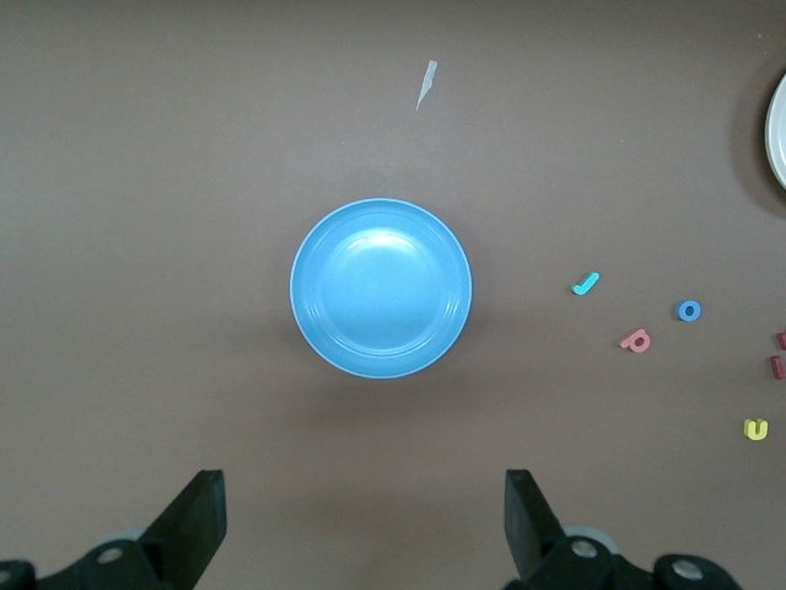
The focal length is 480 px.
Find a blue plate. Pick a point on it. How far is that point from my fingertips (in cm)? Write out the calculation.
Where the fingertips would meet: pixel (366, 480), depth ≈ 16.4 cm
Blue plate: pixel (381, 283), depth ≈ 53.7 cm
Ahead = object depth - fingertip depth = 53.7 - 16.4 = 37.3 cm
Right of the fingertips ≈ -0.7 cm
Down from the fingertips ≈ -8.1 cm
Distance = √(ahead² + right² + down²) = √(37.3² + (-0.7)² + (-8.1)²) = 38.2 cm
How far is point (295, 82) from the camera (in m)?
0.51
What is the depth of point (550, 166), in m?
0.53
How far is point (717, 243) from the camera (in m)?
0.54
